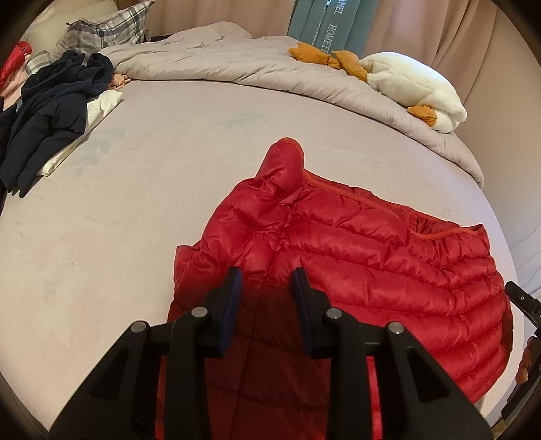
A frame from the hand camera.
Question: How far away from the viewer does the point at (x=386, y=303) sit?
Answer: 11 centimetres.

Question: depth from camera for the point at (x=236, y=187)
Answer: 14 centimetres.

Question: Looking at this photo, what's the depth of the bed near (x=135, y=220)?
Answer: 20 centimetres.

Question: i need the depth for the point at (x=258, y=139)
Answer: 32 centimetres.

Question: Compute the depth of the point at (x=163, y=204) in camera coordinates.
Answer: 22 centimetres.

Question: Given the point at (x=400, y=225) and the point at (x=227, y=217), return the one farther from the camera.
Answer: The point at (x=400, y=225).

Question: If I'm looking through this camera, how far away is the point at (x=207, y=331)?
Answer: 7 centimetres.

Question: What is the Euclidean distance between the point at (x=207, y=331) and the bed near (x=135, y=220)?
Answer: 19 centimetres.

